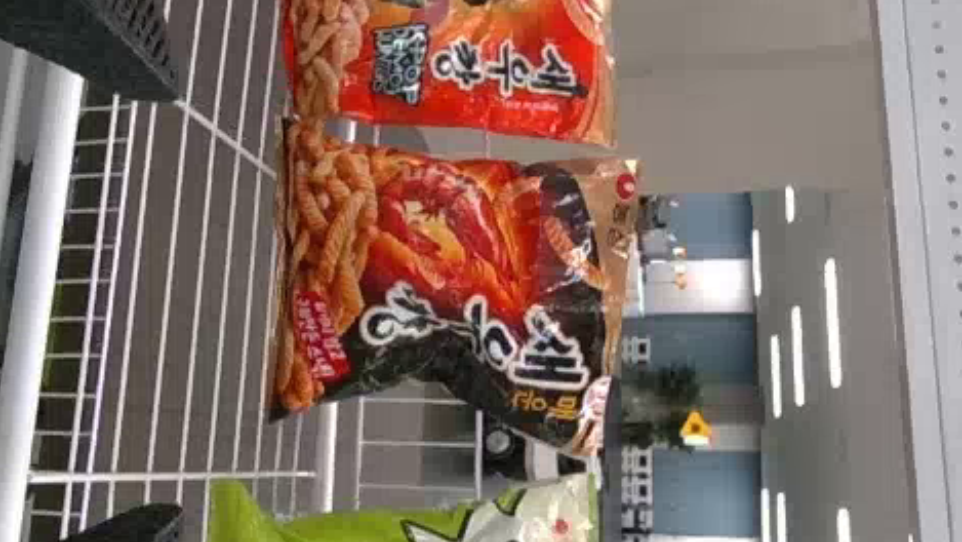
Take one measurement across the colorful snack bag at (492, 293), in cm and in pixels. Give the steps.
Real size ≈ 18.8 cm
Endpoints: (279, 268), (621, 309)
Size in the image = √((621 − 279)² + (309 − 268)²) = 344 px
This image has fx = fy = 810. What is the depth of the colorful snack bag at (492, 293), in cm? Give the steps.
Distance from the camera = focal length × real size / size in the image = 810 × 18.8 / 344 = 44.3 cm
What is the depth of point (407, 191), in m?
0.423
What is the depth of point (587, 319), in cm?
44.5
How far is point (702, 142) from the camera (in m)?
1.892
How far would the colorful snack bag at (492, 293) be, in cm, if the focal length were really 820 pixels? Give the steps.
Distance from the camera = focal length × real size / size in the image = 820 × 18.8 / 344 = 44.8 cm
